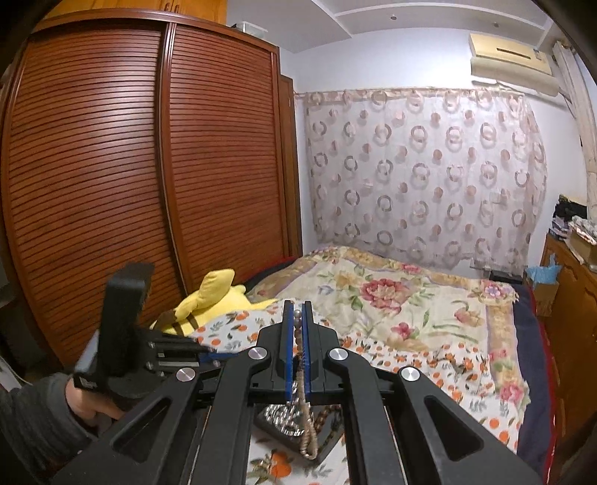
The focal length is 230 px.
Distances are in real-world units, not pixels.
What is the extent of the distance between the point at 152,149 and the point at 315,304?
959 millimetres

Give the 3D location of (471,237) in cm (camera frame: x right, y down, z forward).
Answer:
(147.2, -12.5, 153.6)

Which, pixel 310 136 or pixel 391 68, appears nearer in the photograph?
pixel 391 68

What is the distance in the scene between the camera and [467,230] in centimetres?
154.4

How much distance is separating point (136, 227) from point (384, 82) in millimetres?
2125

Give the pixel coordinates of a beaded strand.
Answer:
(297, 324)

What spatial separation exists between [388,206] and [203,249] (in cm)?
160.5

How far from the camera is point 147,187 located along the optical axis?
0.73m

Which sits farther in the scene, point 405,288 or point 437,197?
point 437,197

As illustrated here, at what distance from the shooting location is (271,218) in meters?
1.31

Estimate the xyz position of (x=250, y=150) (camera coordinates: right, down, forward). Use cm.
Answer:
(-24.0, -51.8, 108.0)

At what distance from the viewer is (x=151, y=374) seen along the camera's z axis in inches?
5.32

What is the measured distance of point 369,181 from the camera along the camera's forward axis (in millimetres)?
1939

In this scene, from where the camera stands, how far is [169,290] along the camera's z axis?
2.877ft

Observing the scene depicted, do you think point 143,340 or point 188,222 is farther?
point 188,222

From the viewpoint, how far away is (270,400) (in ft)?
0.21

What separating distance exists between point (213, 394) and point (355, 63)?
2.44 meters

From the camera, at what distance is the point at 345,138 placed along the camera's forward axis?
1922 mm
